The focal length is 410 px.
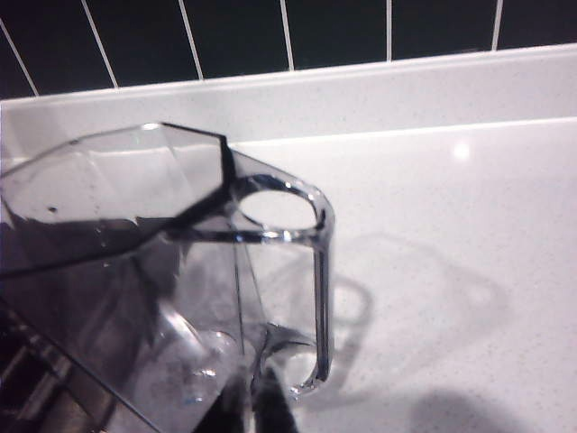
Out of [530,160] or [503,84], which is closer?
[530,160]

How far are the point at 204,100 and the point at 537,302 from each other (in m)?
0.276

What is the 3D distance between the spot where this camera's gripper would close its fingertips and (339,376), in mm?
86

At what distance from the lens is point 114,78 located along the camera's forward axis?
0.353 metres

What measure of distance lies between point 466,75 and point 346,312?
0.703ft

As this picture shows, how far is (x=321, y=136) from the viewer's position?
34.9 centimetres

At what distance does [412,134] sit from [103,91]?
0.267 m

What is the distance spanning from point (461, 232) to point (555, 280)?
5.2 cm

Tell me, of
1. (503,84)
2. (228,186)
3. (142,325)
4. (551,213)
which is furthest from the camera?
(503,84)

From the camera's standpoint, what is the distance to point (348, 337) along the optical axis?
0.610 ft

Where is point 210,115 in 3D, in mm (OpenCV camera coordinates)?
(-71, -84, 349)

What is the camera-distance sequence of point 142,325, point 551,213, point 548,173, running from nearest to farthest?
point 142,325 → point 551,213 → point 548,173

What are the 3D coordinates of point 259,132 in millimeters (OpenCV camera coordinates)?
(-30, -72, 353)

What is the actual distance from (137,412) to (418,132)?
11.00 inches

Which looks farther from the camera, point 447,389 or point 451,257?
point 451,257

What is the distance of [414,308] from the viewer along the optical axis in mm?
194

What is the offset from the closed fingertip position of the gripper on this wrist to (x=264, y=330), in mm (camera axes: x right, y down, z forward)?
(-5, 18, 100)

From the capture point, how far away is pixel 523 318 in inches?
7.17

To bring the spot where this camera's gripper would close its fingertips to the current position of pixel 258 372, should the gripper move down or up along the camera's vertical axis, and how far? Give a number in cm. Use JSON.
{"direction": "down", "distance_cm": 3.1}

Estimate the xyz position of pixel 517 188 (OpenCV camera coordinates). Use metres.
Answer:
(0.141, -0.017, 0.260)

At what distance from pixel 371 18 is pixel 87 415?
301mm

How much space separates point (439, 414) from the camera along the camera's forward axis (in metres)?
0.154

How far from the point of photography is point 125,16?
321mm

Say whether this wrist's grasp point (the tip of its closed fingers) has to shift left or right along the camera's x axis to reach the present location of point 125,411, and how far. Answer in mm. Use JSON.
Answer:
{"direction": "left", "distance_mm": 60}

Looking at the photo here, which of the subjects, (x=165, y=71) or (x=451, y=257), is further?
(x=165, y=71)

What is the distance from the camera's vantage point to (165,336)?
0.200 metres

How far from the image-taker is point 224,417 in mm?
79
